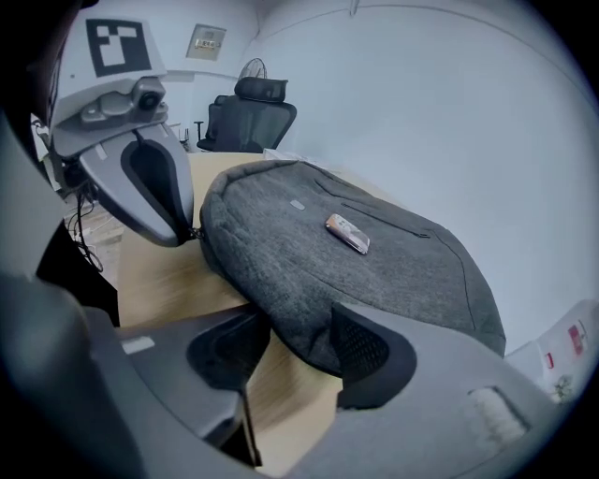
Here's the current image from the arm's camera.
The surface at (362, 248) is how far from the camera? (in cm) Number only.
14.7
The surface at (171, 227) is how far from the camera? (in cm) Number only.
8.6
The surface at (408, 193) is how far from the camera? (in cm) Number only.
63.0
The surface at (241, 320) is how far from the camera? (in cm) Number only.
6.4
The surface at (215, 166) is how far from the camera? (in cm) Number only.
33.0
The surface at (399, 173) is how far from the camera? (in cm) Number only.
63.9
